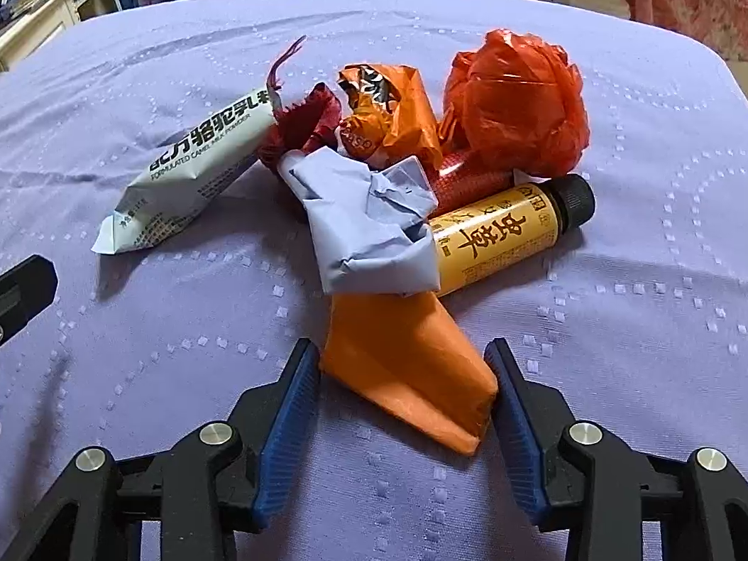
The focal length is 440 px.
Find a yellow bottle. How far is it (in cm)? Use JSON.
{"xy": [482, 237], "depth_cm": 13.1}
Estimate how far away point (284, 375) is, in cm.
10.2
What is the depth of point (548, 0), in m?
0.712
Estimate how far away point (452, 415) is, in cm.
10.6
